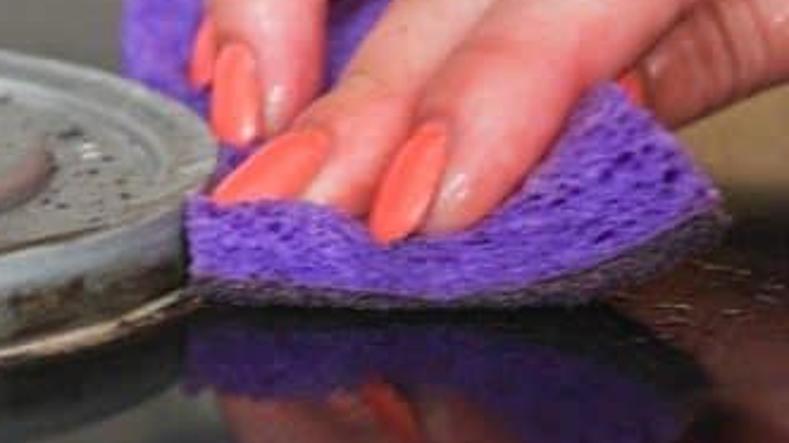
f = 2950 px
The purple sponge at [506, 258] is at a depth of 37.3cm.
